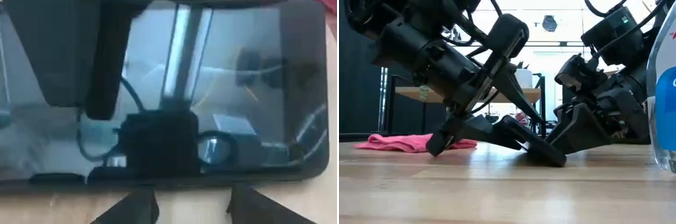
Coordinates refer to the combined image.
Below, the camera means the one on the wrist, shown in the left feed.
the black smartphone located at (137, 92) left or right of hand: left
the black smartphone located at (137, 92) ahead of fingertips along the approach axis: 0.9 centimetres
